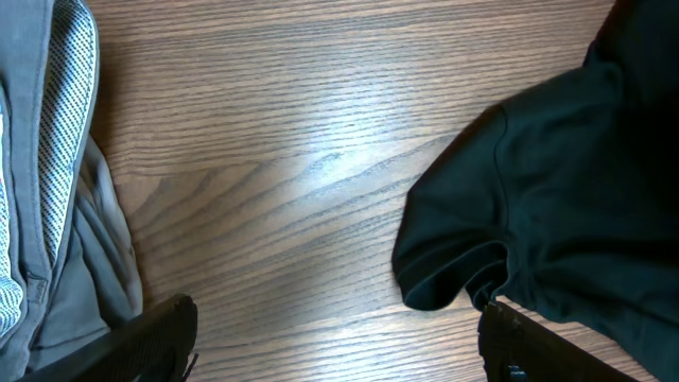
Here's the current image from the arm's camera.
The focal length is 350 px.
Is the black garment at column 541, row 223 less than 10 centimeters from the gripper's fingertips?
No.
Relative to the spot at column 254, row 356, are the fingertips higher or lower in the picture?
Higher.
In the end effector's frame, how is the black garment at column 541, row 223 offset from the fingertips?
15.6 centimeters right, 6.7 centimeters down and 15.8 centimeters forward.
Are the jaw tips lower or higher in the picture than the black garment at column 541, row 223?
Lower.
